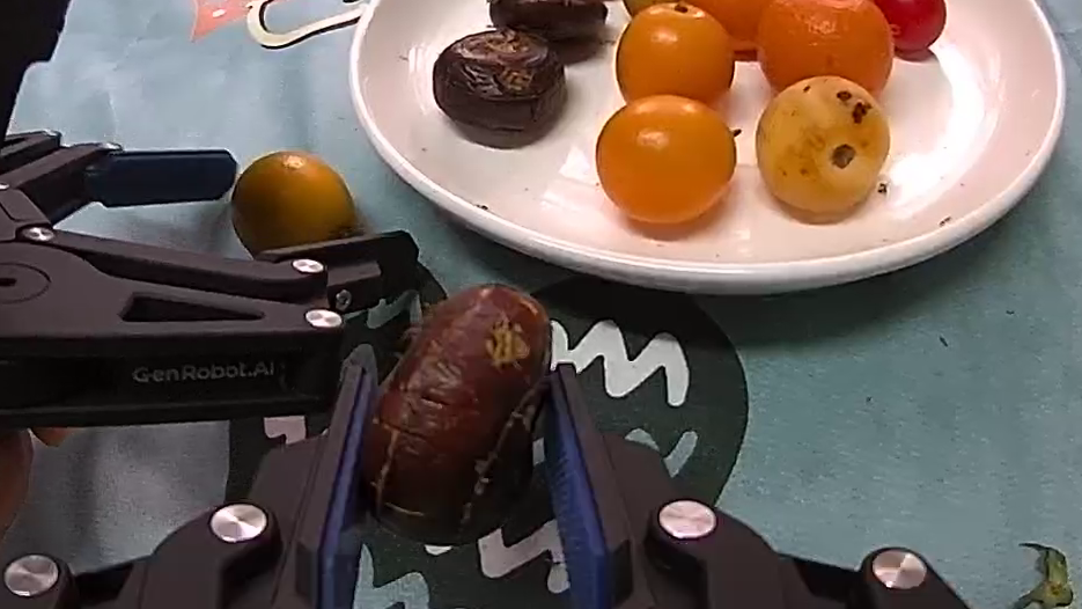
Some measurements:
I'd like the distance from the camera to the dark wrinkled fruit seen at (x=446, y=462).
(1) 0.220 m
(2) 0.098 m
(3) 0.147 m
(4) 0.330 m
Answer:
2
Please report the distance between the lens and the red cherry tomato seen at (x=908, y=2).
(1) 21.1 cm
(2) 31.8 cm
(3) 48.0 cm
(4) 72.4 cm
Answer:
1
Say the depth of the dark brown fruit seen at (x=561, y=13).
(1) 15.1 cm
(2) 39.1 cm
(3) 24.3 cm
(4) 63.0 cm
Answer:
3
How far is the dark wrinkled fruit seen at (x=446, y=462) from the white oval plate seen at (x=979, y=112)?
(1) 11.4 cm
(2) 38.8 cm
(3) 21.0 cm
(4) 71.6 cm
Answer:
3
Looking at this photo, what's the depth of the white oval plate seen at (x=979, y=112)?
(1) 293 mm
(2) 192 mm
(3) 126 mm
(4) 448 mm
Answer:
2
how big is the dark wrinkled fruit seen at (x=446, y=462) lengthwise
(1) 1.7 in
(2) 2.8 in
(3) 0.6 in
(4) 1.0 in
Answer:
1
